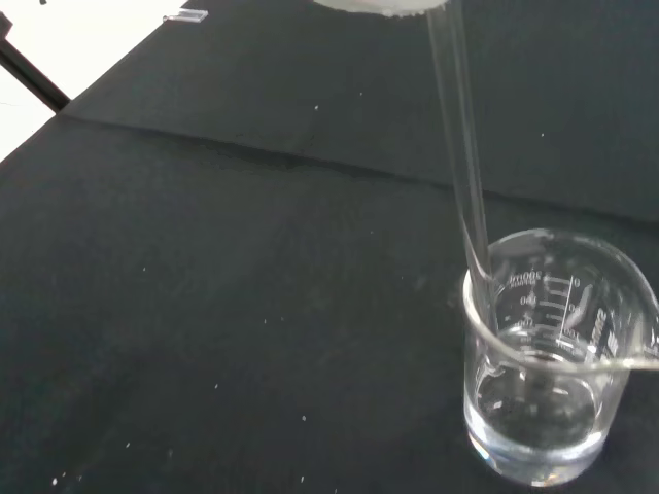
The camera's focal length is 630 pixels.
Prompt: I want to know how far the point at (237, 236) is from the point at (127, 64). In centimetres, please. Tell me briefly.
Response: That's roughly 27.8cm.

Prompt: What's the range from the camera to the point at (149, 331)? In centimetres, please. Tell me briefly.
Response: The point at (149, 331) sits about 37.2cm away.

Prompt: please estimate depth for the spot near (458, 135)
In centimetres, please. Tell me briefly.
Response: Depth: 46.5cm.

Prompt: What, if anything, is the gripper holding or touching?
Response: Can't tell; no gripper is clearly visible

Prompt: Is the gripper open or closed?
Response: It isn't possible to tell, because the gripper's fingers can't be clearly made out in the photo.

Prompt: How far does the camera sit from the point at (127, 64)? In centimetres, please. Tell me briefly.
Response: Approximately 60.0cm.

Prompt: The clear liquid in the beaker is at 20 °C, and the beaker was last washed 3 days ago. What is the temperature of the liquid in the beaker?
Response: 20 °C

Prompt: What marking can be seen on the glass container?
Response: It has a white printed measuring scale with lines and numbers.

